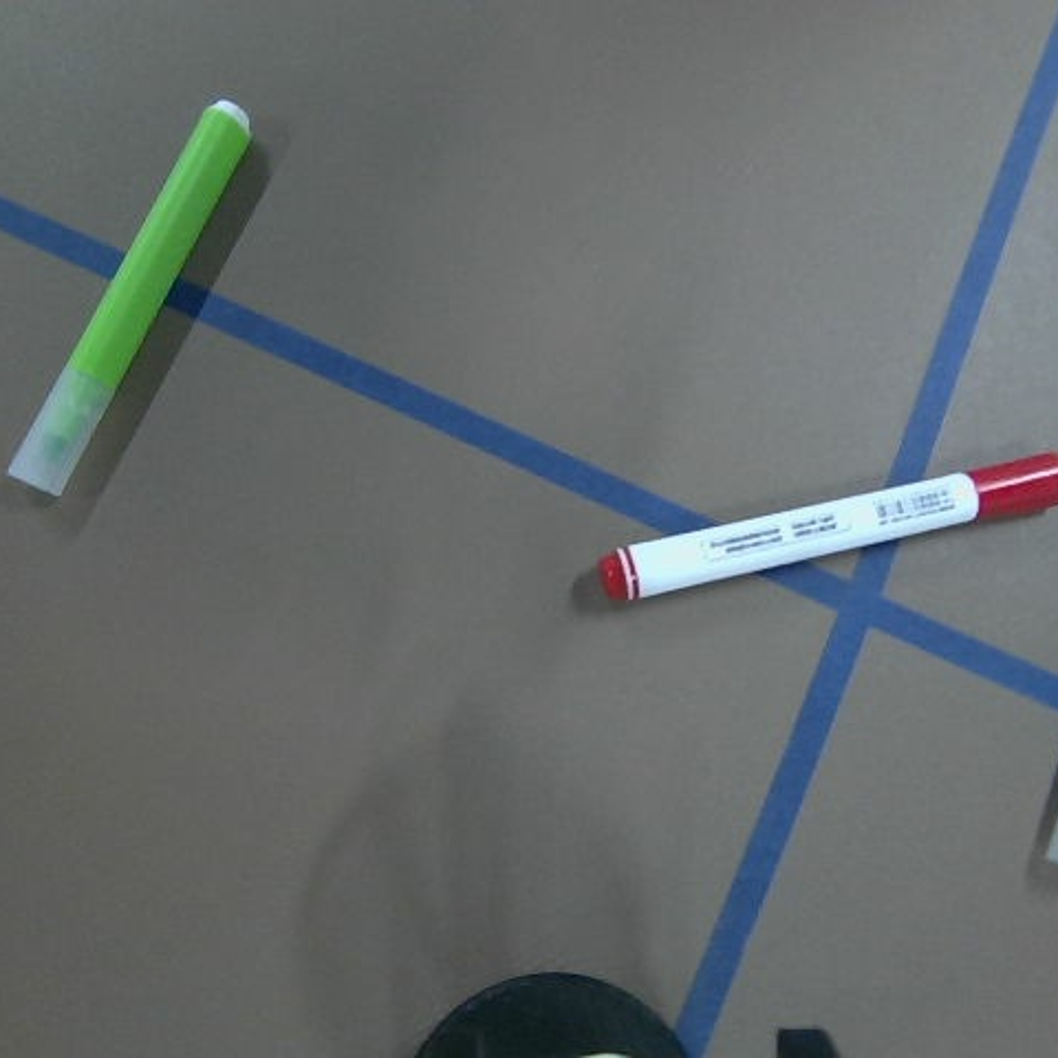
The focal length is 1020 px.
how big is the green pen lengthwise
From one end to the other, the green pen is roughly 12.7 cm.
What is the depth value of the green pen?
The green pen appears at a camera distance of 29.0 cm.
